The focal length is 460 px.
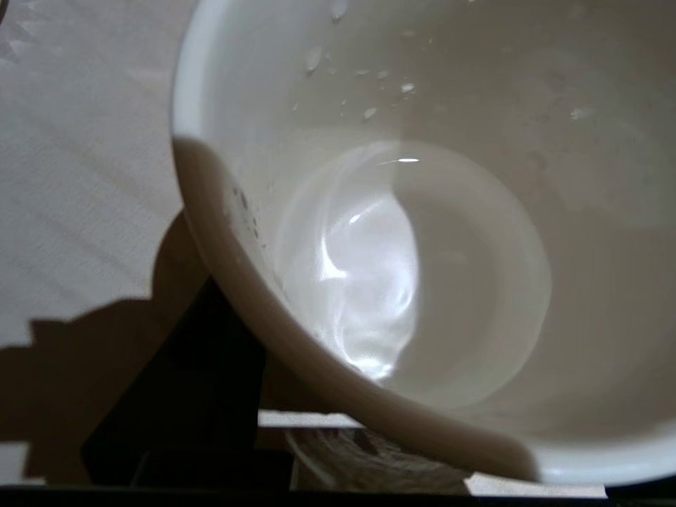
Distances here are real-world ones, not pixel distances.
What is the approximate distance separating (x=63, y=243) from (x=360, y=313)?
109mm

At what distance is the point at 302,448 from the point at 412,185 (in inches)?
2.44

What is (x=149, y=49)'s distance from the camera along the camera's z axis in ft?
0.580

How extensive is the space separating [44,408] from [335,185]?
110 mm

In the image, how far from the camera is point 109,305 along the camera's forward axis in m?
0.149

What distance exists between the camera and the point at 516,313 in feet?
0.305

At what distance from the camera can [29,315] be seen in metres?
0.145

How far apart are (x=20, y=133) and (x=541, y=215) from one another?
16.6 centimetres

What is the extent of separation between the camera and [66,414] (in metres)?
0.138

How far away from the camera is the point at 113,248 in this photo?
155 millimetres

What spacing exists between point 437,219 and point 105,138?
124mm

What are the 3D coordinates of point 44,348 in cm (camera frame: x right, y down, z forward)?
(-8.7, 2.8, 14.3)

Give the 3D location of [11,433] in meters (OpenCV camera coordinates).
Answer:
(-0.091, 0.051, 0.135)

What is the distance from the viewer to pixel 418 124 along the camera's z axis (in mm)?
94

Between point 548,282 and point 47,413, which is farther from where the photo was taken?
point 47,413

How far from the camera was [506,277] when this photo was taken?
97mm

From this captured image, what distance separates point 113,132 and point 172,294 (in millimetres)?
62

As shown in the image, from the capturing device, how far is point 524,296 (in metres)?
0.093

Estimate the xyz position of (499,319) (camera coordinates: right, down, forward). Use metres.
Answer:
(0.034, 0.014, 0.095)

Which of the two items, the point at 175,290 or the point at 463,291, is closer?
the point at 463,291
